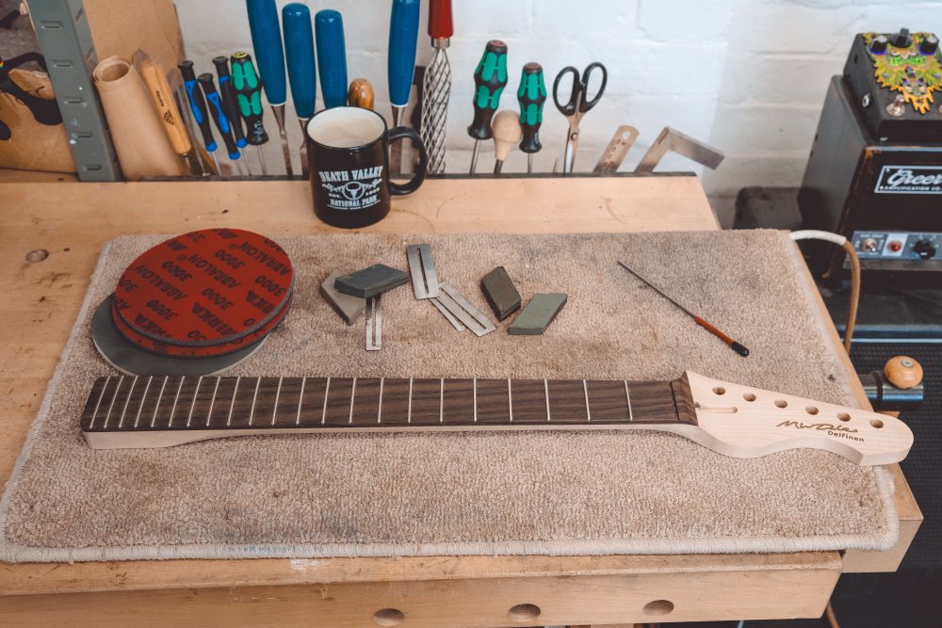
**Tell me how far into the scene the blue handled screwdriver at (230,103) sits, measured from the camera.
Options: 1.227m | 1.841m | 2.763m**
1.227m

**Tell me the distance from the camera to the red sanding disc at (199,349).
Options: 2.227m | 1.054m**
1.054m

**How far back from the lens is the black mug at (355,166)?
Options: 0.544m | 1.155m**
1.155m

